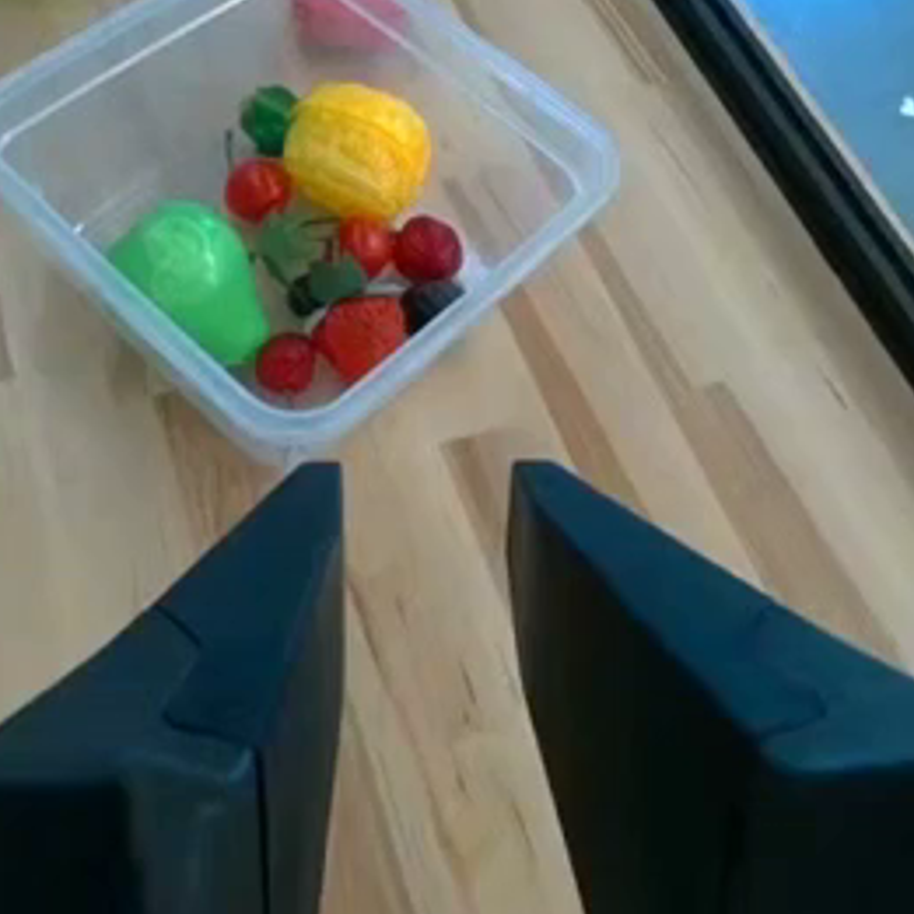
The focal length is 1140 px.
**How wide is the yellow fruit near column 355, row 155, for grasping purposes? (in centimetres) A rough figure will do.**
About 5 cm

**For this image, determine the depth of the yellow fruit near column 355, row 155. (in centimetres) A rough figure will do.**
About 41 cm

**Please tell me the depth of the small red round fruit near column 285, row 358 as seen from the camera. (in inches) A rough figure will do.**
About 15 in

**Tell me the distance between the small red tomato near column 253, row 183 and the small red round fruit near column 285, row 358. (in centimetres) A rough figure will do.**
About 7 cm

